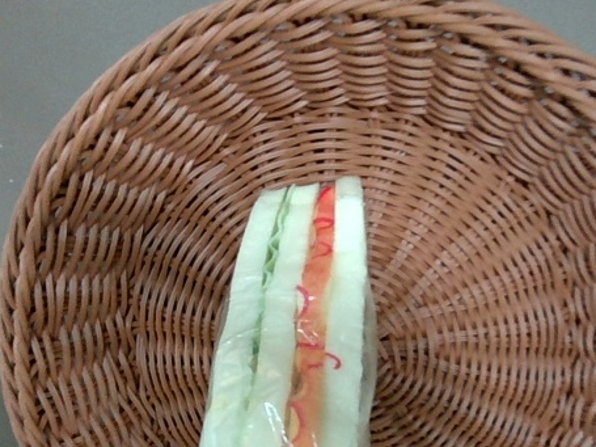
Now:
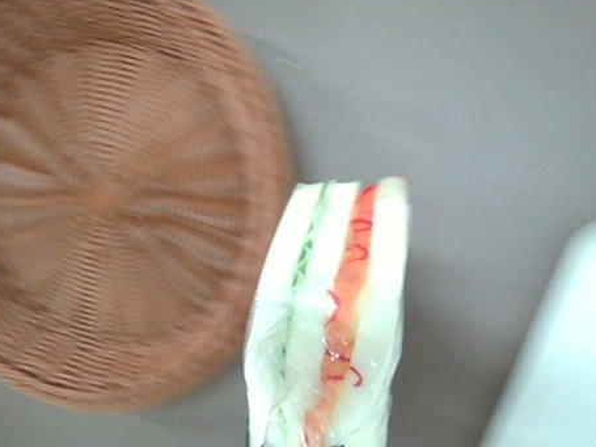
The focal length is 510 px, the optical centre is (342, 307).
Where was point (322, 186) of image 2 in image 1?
moved
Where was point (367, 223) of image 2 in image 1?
moved
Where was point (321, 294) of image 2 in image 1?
moved
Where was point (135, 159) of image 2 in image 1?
[403, 300]
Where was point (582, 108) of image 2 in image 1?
out of view
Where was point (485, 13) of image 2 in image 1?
out of view
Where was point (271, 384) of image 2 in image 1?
moved
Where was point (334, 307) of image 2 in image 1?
moved
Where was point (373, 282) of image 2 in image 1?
moved
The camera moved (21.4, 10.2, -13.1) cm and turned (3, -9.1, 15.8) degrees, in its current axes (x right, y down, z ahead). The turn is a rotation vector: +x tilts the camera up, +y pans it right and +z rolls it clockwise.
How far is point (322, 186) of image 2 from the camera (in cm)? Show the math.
In image 1: it moved, so can't triangulate
Depth by eye ≈ 20.6 cm
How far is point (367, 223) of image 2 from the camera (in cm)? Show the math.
In image 1: it moved, so can't triangulate
Depth by eye ≈ 18.9 cm
